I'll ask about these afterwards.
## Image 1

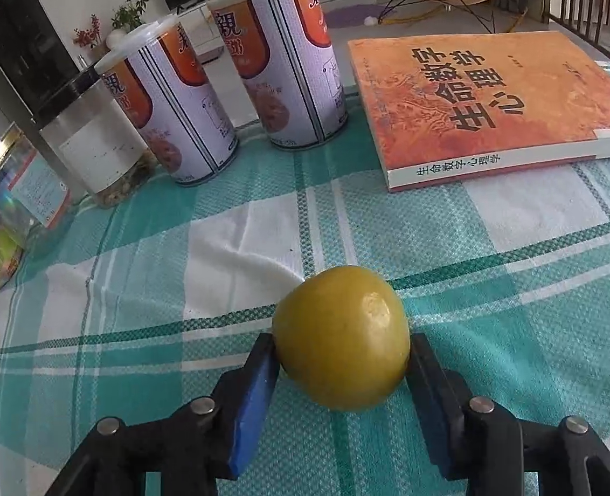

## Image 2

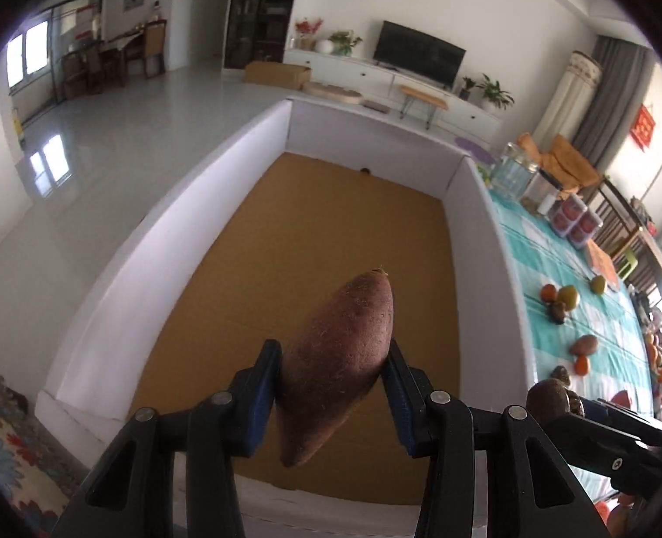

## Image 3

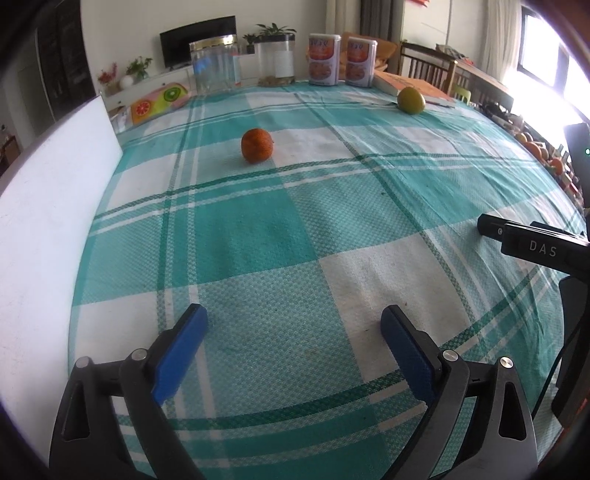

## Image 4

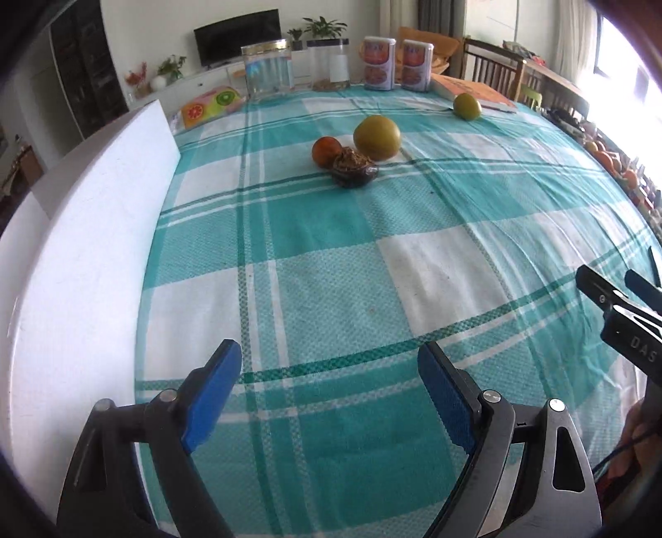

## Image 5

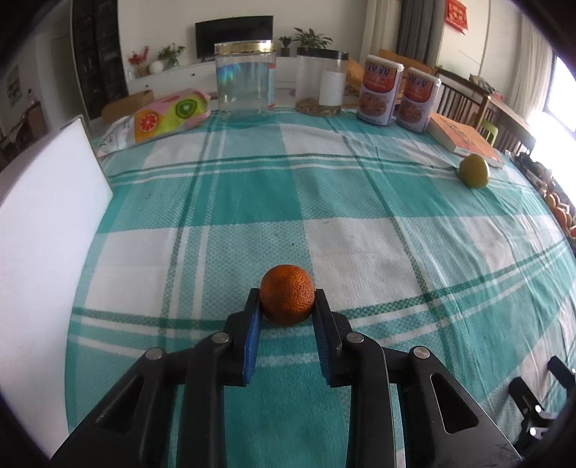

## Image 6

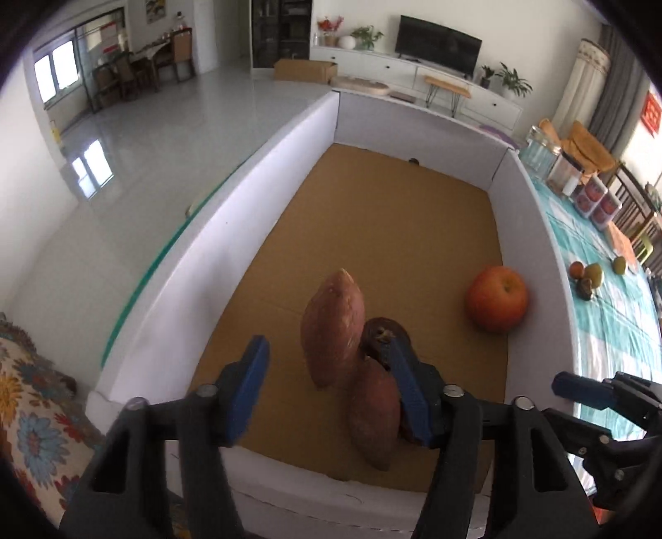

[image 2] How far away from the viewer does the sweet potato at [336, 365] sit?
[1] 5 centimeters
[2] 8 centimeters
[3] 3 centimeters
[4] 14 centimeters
2
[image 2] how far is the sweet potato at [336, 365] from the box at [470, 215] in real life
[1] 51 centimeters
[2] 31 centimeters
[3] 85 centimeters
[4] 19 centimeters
2
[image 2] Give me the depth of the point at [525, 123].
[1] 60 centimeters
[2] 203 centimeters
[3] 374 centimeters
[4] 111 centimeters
2
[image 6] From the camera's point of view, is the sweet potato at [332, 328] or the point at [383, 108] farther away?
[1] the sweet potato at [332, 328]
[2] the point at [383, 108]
2
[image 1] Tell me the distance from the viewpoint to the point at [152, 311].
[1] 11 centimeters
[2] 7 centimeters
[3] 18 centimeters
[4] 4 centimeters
3
